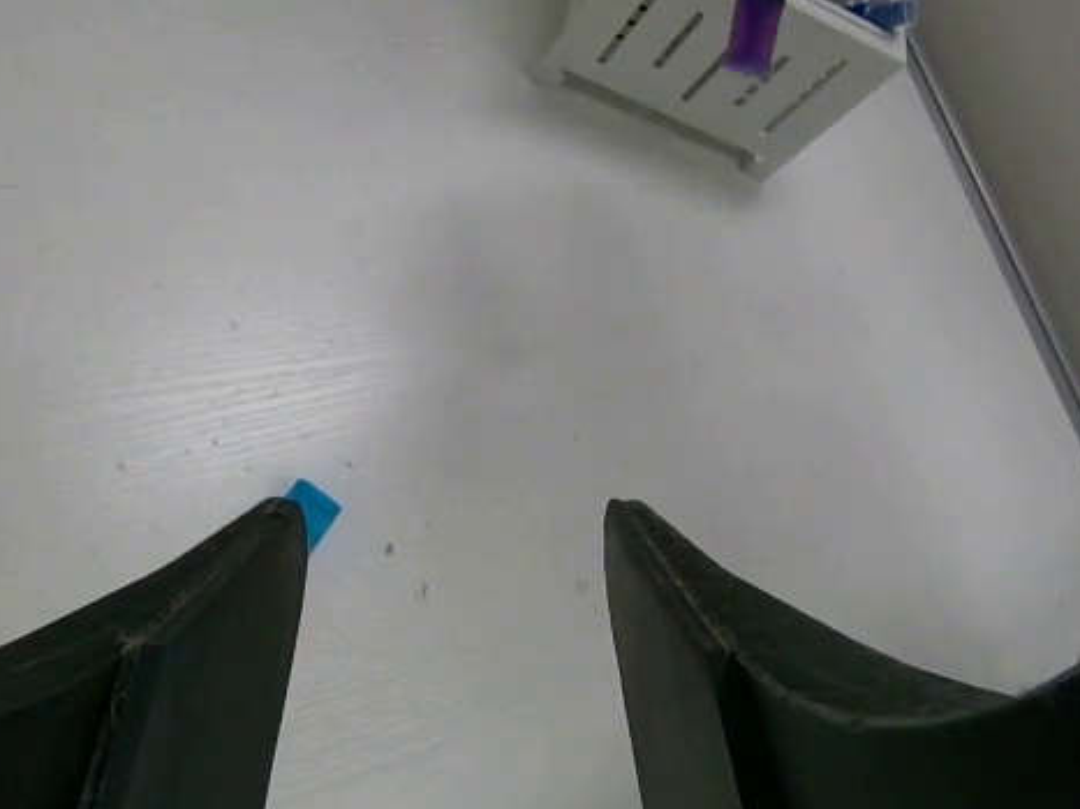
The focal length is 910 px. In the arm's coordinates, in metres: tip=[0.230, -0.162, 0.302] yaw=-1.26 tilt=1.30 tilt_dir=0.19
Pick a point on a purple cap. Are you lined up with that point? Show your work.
Purple cap: at (755, 12)
Going straight down, the gripper lands at: (216, 683)
Error right in the image: about 0.182 m
Error up in the image: about 0.282 m
Image right, in the arm's axes = (cos(yaw), sin(yaw)) = (cos(-1.26), sin(-1.26)) = (0.306, -0.952)
Image up, in the arm's axes = (-sin(yaw), cos(yaw)) = (0.952, 0.306)
Move = error right * image right + error up * image up = 0.182 * (0.306, -0.952) + 0.282 * (0.952, 0.306) = (0.324, -0.087) m
Target = tip + move = (0.230, -0.162) + (0.324, -0.087) = (0.554, -0.249) m
Length of the move = sqrt(0.324^2 + (-0.087)^2) = 0.335 m
Lined up (within 0.02 m)? 0.335 >= 0.02, so no
